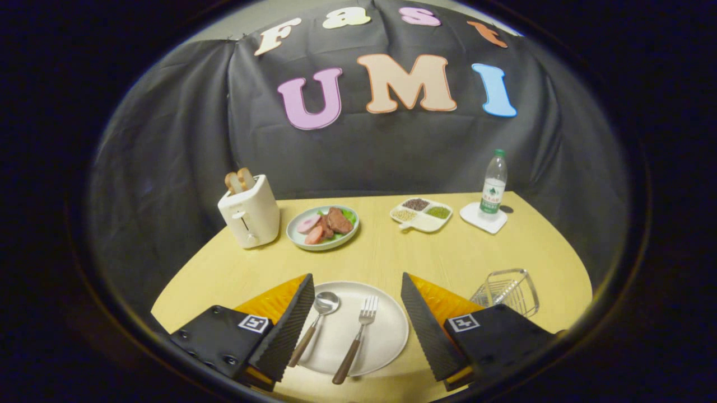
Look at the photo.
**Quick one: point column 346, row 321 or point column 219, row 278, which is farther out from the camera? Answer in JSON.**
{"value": "point column 219, row 278"}

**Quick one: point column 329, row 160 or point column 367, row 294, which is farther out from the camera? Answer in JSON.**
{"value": "point column 329, row 160"}

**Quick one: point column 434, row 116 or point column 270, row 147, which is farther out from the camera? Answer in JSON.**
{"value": "point column 270, row 147"}

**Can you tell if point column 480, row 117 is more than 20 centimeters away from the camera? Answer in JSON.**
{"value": true}

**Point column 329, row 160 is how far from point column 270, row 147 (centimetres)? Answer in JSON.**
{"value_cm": 30.9}

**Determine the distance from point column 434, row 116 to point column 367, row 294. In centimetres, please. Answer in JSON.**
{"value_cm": 69.2}

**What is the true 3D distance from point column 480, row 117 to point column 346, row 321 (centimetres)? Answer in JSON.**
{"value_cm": 84.7}

